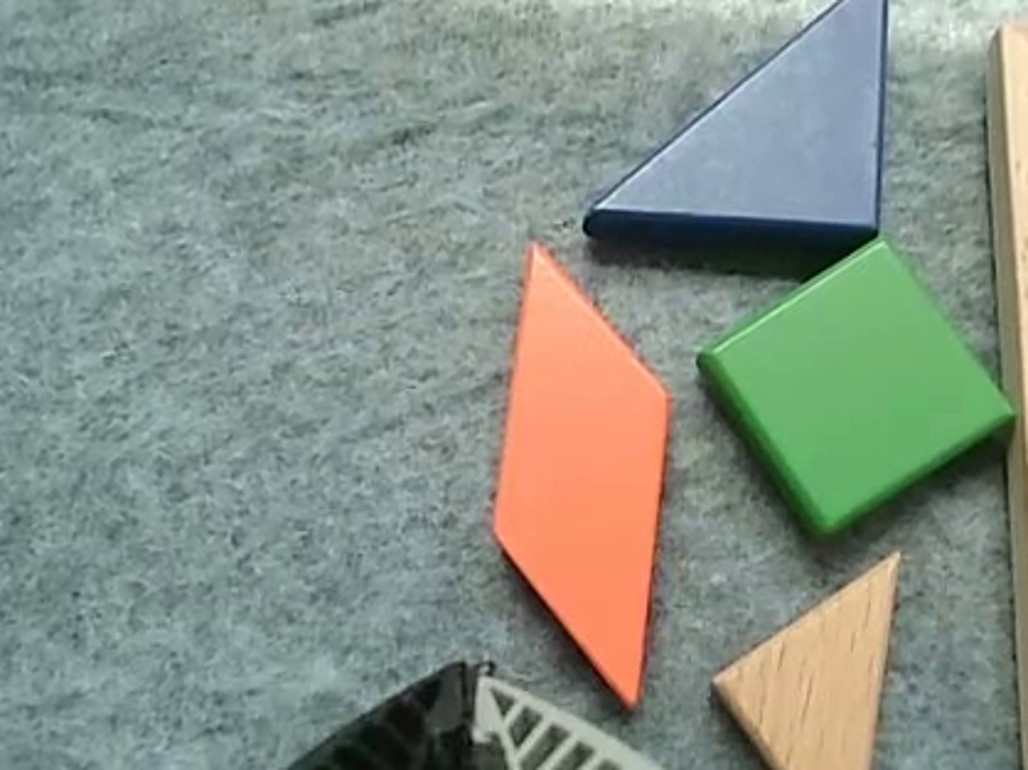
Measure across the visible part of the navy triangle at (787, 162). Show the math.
Actual span ≈ 3.2 cm
Endpoints: (728, 91), (856, 244)
Span in the image = √((856 - 728)² + (244 - 91)²) = 199 px
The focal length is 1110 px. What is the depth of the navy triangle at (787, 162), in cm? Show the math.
Depth = focal length × actual span / span in the image = 1110 × 3.2 / 199 = 17.8 cm
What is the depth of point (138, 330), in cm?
19.2
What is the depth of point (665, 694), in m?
0.176
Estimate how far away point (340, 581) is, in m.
0.182
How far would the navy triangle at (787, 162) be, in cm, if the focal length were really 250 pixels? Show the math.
Depth = focal length × actual span / span in the image = 250 × 3.2 / 199 = 4.0 cm
